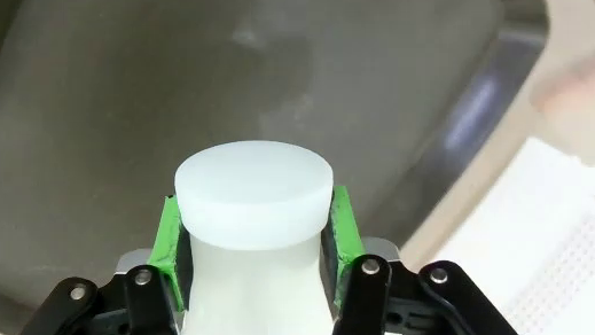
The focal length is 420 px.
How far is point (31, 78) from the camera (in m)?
0.204
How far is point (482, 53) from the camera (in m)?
0.211
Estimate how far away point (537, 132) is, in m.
0.231
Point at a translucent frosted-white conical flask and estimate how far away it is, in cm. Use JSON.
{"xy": [252, 197], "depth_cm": 11.6}
